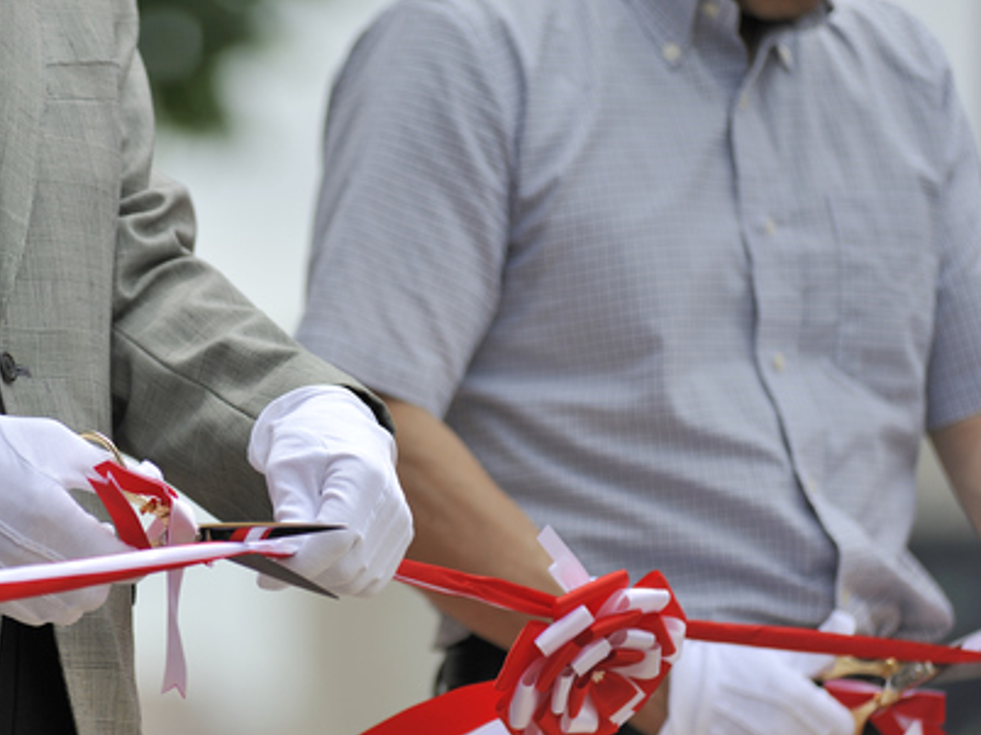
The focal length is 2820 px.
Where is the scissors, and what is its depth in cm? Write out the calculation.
Pixel: (233, 528)
Edges: (81, 438), (333, 594)
Span in the image = sqrt((333 - 81)**2 + (594 - 438)**2) = 296 px
Real span ~ 20.7 cm
Depth = focal length * real span / span in the image = 2820 * 20.7 / 296 = 197.2 cm
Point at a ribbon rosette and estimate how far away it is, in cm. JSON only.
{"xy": [457, 726], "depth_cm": 223.2}
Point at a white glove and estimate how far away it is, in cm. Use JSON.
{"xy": [8, 501], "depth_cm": 191.9}
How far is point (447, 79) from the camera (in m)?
2.539
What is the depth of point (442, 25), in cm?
256.3
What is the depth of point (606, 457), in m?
2.502
